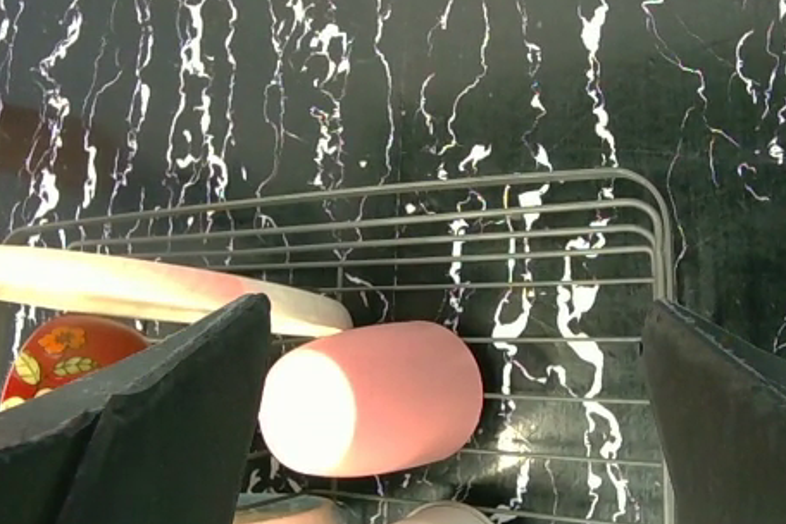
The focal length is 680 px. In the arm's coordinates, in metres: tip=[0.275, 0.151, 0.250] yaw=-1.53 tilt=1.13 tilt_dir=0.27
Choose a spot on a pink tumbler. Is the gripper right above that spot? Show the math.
Pink tumbler: pixel (378, 399)
Where the gripper would land: (648, 344)
Gap right in the image: about -0.092 m
Gap up in the image: about -0.023 m
Image right, in the arm's axes = (cos(yaw), sin(yaw)) = (cos(-1.53), sin(-1.53)) = (0.041, -0.999)
Image up, in the arm's axes = (-sin(yaw), cos(yaw)) = (0.999, 0.041)
Move = gap right * image right + gap up * image up = -0.092 * (0.041, -0.999) + (-0.023) * (0.999, 0.041) = (-0.027, 0.091) m
Target = tip + move = (0.275, 0.151) + (-0.027, 0.091) = (0.248, 0.242) m
Length of the move = sqrt((-0.027)^2 + 0.091^2) = 0.095 m
Lined up (within 0.02 m)? 0.095 >= 0.02, so no
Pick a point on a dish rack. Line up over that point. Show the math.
Dish rack: pixel (543, 266)
Where the gripper would land: (648, 344)
Gap right in the image: about -0.055 m
Gap up in the image: about 0.045 m
Image right, in the arm's axes = (cos(yaw), sin(yaw)) = (cos(-1.53), sin(-1.53)) = (0.041, -0.999)
Image up, in the arm's axes = (-sin(yaw), cos(yaw)) = (0.999, 0.041)
Move = gap right * image right + gap up * image up = -0.055 * (0.041, -0.999) + 0.045 * (0.999, 0.041) = (0.043, 0.057) m
Target = tip + move = (0.275, 0.151) + (0.043, 0.057) = (0.318, 0.208) m
Length of the move = sqrt(0.043^2 + 0.057^2) = 0.071 m
Lined up before the move (within 0.02 m)? 0.071 >= 0.02, so no
